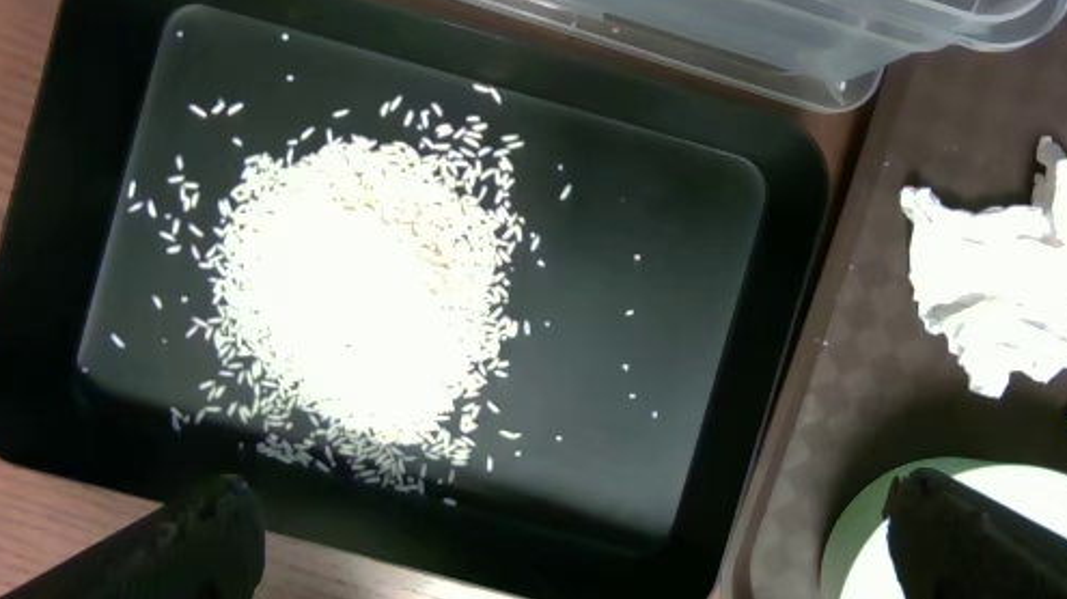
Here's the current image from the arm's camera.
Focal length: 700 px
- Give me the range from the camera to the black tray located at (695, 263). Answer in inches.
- 10.9 inches.
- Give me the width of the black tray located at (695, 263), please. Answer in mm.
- 277 millimeters.
